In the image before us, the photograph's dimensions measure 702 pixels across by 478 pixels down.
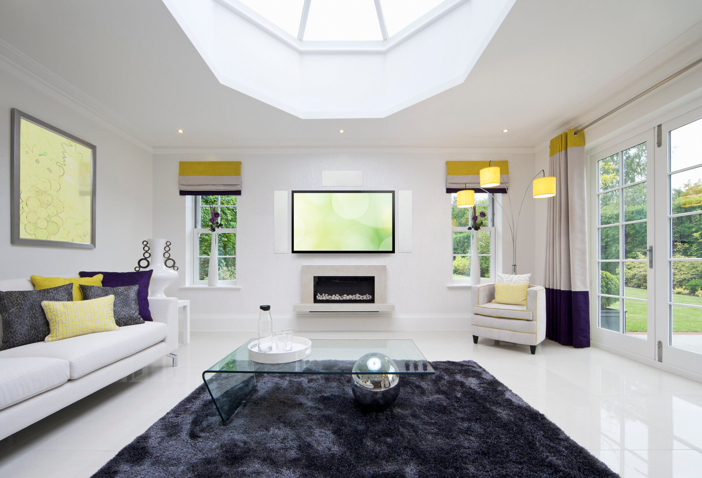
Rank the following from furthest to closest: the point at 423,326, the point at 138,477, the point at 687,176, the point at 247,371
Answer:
the point at 423,326 → the point at 687,176 → the point at 247,371 → the point at 138,477

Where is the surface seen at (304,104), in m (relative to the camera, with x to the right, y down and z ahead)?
(-0.53, -1.50, 3.94)

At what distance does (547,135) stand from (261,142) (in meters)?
3.67

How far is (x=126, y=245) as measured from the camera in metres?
4.24

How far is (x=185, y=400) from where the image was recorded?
2.35 metres

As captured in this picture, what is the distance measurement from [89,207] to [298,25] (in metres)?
2.81

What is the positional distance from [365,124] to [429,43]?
1.08m

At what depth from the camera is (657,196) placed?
306 cm

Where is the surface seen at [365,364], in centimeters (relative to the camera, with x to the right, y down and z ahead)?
(9, 75, 212)

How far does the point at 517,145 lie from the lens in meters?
4.81

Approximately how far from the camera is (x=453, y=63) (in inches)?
126

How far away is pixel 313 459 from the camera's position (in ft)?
5.40

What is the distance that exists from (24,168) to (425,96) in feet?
11.6

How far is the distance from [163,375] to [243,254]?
208 cm

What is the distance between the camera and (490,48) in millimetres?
2662

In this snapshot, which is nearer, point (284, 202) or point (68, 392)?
point (68, 392)

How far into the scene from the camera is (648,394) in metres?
2.47

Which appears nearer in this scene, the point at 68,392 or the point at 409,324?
the point at 68,392

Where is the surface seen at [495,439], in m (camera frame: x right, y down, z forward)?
(0.75, 1.04, 1.83)

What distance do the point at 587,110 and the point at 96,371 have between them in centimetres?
486

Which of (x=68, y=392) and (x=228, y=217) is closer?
(x=68, y=392)

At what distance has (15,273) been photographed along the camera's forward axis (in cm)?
277

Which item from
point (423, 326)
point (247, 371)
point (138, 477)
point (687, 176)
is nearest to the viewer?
point (138, 477)
